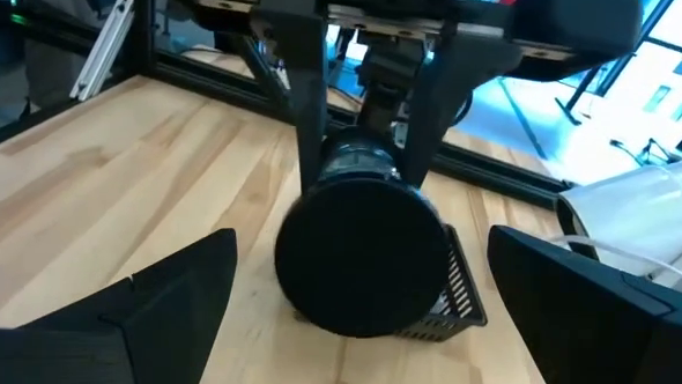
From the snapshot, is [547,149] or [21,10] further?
[547,149]

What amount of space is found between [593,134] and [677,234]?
3.621m

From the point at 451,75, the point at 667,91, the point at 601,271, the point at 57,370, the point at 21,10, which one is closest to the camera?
the point at 57,370

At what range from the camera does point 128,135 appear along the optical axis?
1.417 ft

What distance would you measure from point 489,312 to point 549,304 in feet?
1.042

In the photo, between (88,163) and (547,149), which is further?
(547,149)

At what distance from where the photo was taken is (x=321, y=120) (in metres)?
0.156

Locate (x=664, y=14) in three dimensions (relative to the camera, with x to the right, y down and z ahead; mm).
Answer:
(2913, -1598, 3365)

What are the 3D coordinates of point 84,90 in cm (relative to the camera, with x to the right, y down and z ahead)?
(-32.6, -12.9, 46.8)

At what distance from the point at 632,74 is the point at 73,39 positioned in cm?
449.9

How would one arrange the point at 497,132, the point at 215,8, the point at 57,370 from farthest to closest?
1. the point at 497,132
2. the point at 215,8
3. the point at 57,370

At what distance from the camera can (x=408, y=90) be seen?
51.2cm

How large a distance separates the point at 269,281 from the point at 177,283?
0.876 feet

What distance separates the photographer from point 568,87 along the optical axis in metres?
3.734

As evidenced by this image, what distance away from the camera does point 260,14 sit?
0.460 ft

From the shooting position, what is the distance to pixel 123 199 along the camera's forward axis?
13.97 inches

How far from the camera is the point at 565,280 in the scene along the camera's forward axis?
0.258 feet

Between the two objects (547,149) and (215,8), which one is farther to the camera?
(547,149)

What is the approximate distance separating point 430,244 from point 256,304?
24.3 cm

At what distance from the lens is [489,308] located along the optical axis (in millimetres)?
376

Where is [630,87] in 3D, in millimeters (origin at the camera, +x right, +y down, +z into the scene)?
(2809, -1015, 3628)

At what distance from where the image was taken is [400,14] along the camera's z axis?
159mm

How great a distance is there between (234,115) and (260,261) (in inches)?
10.71
